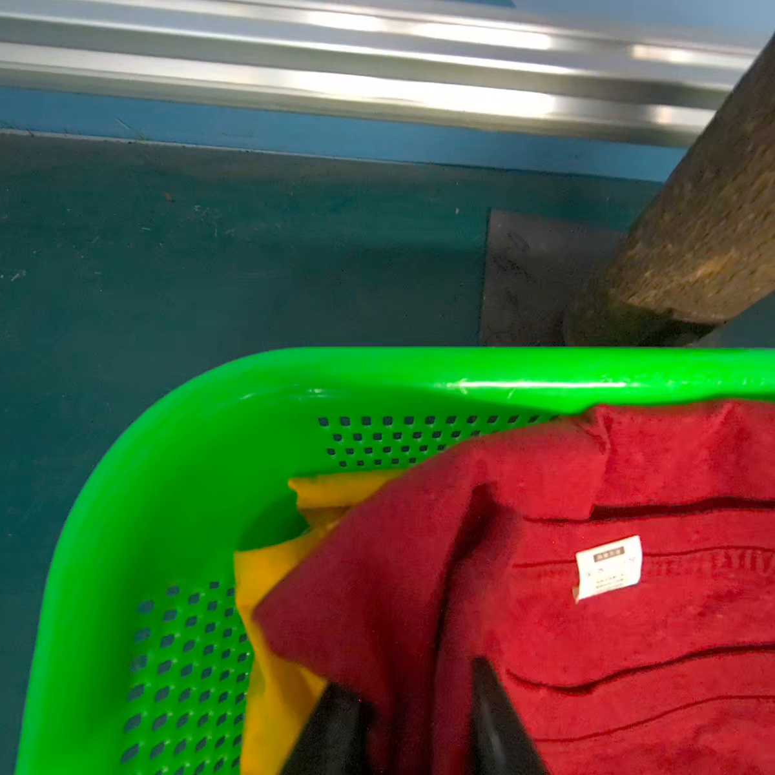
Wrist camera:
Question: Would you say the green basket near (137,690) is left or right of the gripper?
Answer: Confirmed: left.

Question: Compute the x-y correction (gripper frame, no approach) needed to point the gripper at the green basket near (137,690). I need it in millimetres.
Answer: The gripper should go 84mm to the left and 42mm down.

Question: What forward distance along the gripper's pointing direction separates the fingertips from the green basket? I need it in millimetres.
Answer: The green basket is 17mm ahead.

